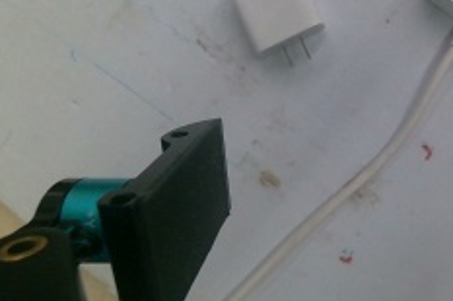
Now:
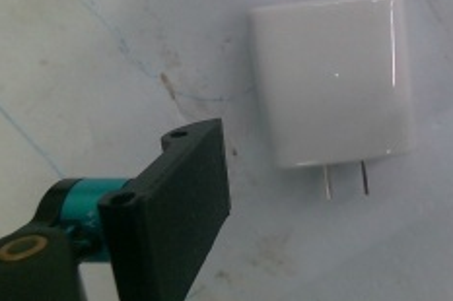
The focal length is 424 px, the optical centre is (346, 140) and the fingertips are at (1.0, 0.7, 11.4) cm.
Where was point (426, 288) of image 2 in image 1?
[369, 114]
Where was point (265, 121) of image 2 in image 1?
[247, 32]
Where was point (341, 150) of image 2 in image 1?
[283, 31]
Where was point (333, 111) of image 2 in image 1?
[274, 15]
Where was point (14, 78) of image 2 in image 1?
[128, 66]
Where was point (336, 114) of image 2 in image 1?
[276, 16]
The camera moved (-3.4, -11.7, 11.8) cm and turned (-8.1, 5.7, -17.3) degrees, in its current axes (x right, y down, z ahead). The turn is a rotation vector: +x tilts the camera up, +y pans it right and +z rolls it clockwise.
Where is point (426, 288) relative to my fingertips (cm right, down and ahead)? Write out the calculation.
Match in image 1: (369, 114)
Lens distortion: small
Corrected for the turn = (369, 114) rotated by (8.1, -5.7, 17.3) degrees = (343, 56)
Parallax in y = 56 - 288 = -232 px
Pixels from centre = 56 - 140 = -84 px
Depth = (focal length · move down - pixels from centre · move ahead) / parallax = (424 · (-11.7) - (-84) · 11.8) / (-232) = (-4960.8 - (-991.2)) / (-232) = -3969.6 / (-232) = 17.1 cm
Right of the camera = (x - centre x) · depth / focal length = (426 - 346) · 17.1 / 424 = 3.2 cm
Down from the camera = (y - centre y) · depth / focal length = (288 - 140) · 17.1 / 424 = 6.0 cm
From the fingertips = (right, down, depth) - fingertips = (3.2, 6.0, 17.1) - (1.0, 0.7, 11.4) = (2.2, 5.3, 5.7) cm
If I closed now, would that point be between the fingertips? no
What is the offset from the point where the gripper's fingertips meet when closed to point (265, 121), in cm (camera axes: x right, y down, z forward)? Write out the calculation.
Match in image 1: (247, 32)
Lens distortion: small
Corrected for the turn = (247, 32) rotated by (8.1, -5.7, 17.3) degrees = (245, -71)
Parallax in y = -71 - 121 = -192 px
Pixels from centre = -71 - 140 = -211 px
Depth = (focal length · move down - pixels from centre · move ahead) / parallax = (424 · (-11.7) - (-211) · 11.8) / (-192) = (-4960.8 - (-2489.8)) / (-192) = -2471 / (-192) = 12.9 cm
Right of the camera = (x - centre x) · depth / focal length = (265 - 346) · 12.9 / 424 = -2.5 cm
Down from the camera = (y - centre y) · depth / focal length = (121 - 140) · 12.9 / 424 = -0.6 cm
From the fingertips = (right, down, depth) - fingertips = (-2.5, -0.6, 12.9) - (1.0, 0.7, 11.4) = (-3.5, -1.3, 1.5) cm
If I closed now, would that point be between the fingertips? no
